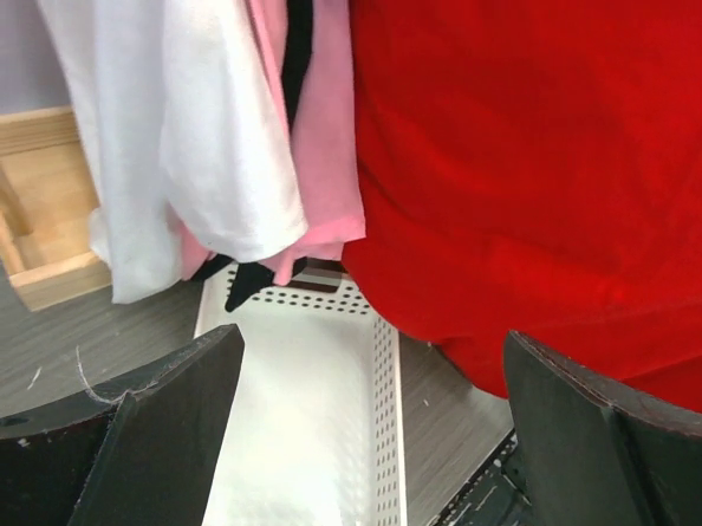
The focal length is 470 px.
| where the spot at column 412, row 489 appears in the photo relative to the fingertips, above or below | below |
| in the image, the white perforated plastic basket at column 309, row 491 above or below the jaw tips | below |
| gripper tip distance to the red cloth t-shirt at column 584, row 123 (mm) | 142 |
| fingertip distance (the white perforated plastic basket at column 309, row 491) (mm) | 387 |
